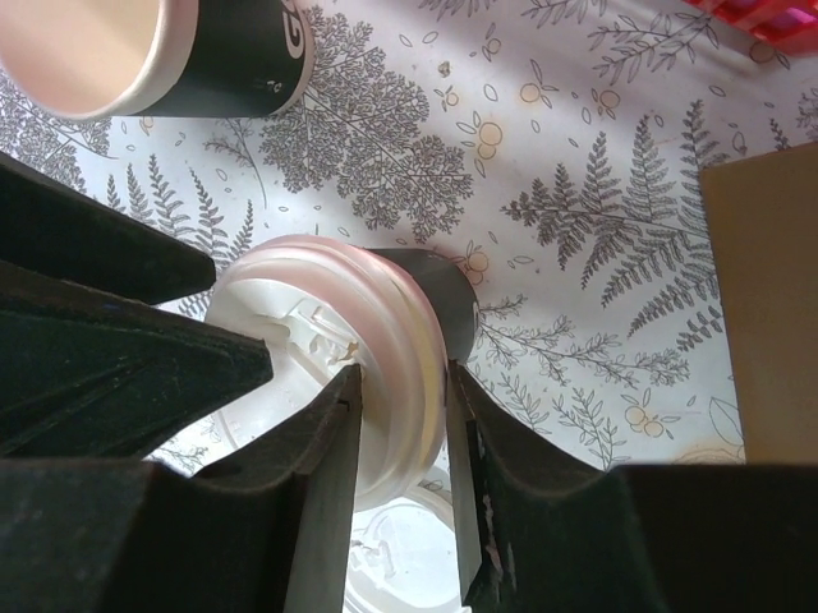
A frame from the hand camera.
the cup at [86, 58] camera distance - 198 millimetres
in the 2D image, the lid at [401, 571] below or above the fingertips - below
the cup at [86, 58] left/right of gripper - left
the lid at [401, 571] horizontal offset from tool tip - left by 3 millimetres
